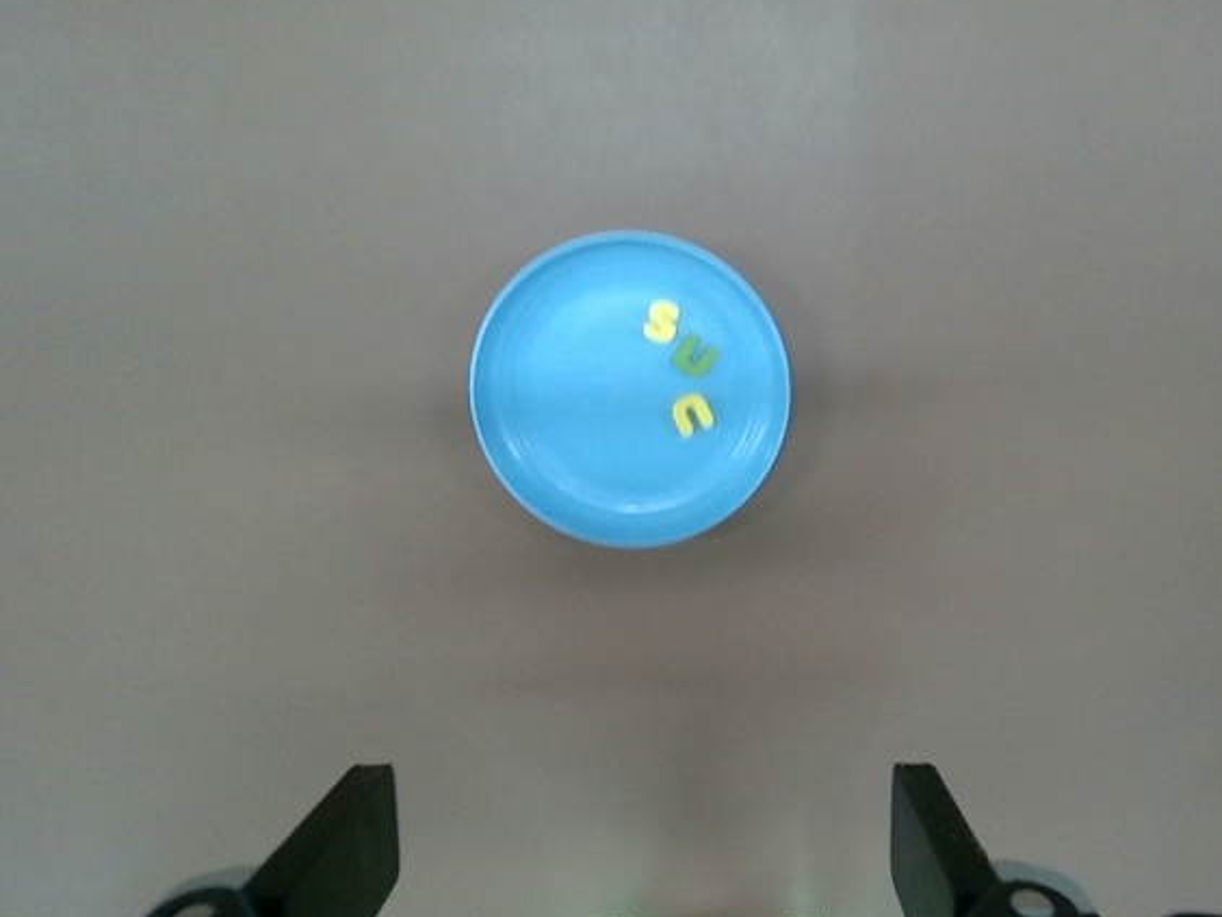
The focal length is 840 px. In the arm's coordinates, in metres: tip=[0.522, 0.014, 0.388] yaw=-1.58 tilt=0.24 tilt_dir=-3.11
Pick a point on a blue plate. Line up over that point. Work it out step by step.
Blue plate: pixel (629, 358)
Going straight down, the gripper lands at: (676, 366)
Gap right in the image ≈ -0.029 m
Gap up in the image ≈ 0.005 m
Image right, in the arm's axes = (cos(yaw), sin(yaw)) = (cos(-1.58), sin(-1.58)) = (-0.009, -1.000)
Image up, in the arm's axes = (-sin(yaw), cos(yaw)) = (1.000, -0.009)
Move = gap right · image right + gap up · image up = -0.029 · (-0.009, -1.000) + 0.005 · (1.000, -0.009) = (0.005, 0.029) m
New position = tip + move = (0.522, 0.014) + (0.005, 0.029) = (0.527, 0.043) m
Length of the move = √(0.005² + 0.029²) = 0.029 m
Lined up before the move (within 0.02 m)? 0.029 ≥ 0.02, so no
